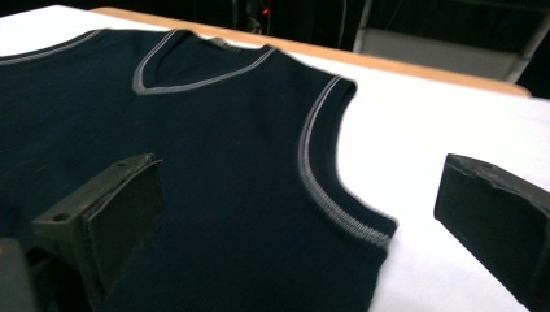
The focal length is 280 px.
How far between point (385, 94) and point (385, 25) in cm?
137.9

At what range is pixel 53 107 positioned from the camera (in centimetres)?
25.1

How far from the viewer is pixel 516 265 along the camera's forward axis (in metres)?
0.07

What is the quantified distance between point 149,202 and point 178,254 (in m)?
0.08

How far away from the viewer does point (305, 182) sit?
19.2cm

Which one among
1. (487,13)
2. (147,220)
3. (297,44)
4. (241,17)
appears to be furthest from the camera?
(241,17)

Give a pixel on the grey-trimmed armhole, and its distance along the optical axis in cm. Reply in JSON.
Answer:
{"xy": [337, 208], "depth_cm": 17.5}

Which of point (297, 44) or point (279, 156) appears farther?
point (297, 44)

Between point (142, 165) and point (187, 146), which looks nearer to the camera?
point (142, 165)

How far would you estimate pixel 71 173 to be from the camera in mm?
191

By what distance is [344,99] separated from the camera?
292 mm

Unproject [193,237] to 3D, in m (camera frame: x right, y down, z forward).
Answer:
(-0.045, 0.046, 0.159)

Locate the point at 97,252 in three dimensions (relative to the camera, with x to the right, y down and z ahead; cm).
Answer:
(-3.8, 2.1, 6.0)

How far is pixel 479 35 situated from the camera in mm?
1332

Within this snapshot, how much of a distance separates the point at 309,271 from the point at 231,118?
0.15 metres

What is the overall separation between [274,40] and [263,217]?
15.39 inches

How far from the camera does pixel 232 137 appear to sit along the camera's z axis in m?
0.23

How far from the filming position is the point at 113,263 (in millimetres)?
66
